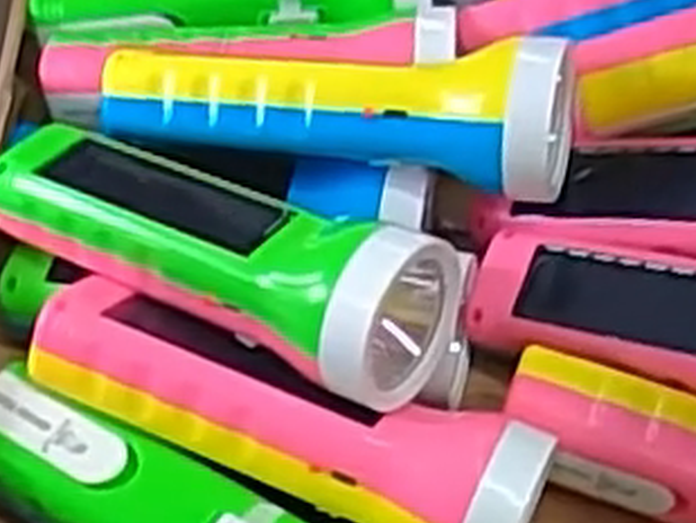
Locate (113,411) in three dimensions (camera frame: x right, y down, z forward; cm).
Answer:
(-7.3, 4.7, 42.5)

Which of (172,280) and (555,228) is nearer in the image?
(172,280)

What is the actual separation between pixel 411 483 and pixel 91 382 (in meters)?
0.105

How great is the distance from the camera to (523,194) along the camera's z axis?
0.468 meters

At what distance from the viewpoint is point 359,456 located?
0.405 m

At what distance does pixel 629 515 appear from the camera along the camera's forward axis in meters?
0.432

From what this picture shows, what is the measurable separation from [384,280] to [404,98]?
0.298 ft

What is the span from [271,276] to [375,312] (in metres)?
0.036

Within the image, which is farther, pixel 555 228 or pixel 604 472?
pixel 555 228

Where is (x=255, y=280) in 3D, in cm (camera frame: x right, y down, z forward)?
(-2.8, 0.6, 41.1)

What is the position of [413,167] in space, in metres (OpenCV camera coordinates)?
(0.022, -0.032, 0.480)

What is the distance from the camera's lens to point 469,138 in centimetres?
45.3

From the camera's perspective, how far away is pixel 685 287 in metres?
0.439

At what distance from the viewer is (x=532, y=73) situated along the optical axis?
0.452 m

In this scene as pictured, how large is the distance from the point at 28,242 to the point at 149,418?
8.5 cm

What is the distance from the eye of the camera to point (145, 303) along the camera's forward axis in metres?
0.435

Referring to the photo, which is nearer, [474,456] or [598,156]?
[474,456]

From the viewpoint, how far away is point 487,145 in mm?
453

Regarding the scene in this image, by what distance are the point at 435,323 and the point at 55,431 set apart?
0.405 feet

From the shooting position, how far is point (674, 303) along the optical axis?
439mm
